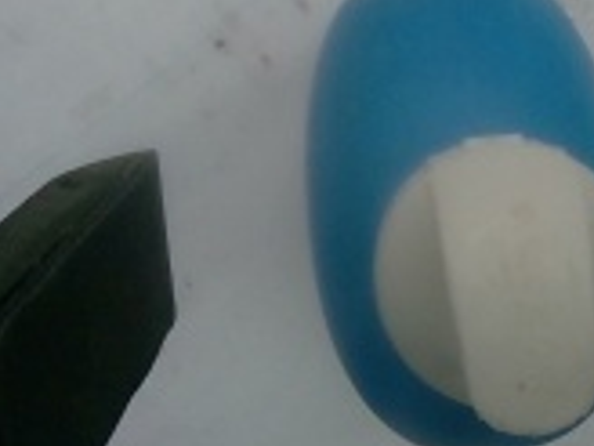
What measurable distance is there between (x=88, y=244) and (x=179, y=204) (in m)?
0.21

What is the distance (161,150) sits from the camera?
0.945ft

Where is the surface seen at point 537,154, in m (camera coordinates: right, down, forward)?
(0.029, -0.008, 0.092)

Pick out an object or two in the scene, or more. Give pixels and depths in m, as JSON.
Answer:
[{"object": "bottle", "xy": [469, 193], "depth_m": 0.090}, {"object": "white cap", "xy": [512, 281], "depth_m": 0.084}]

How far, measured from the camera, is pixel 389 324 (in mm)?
97

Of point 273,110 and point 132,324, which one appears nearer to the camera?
point 132,324

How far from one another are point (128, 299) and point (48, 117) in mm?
213

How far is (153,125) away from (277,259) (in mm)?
65

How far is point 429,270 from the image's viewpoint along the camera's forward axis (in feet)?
0.29

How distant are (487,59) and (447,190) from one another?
0.03 metres

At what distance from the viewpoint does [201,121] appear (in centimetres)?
28.5

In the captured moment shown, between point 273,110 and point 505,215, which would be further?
point 273,110

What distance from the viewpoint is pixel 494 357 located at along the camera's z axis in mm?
84

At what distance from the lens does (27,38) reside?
28.8cm

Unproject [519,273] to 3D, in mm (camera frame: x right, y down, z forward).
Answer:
(24, 6, 85)

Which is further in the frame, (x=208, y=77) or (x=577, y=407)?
(x=208, y=77)

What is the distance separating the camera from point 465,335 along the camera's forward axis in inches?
3.36

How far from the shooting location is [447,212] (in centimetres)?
8.9
